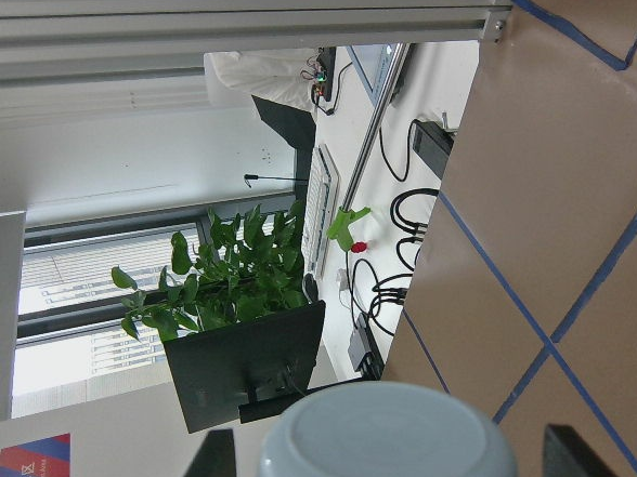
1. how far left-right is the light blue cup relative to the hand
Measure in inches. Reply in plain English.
My estimate is 0.3 inches to the left.
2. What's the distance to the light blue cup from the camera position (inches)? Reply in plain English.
Depth: 4.4 inches.
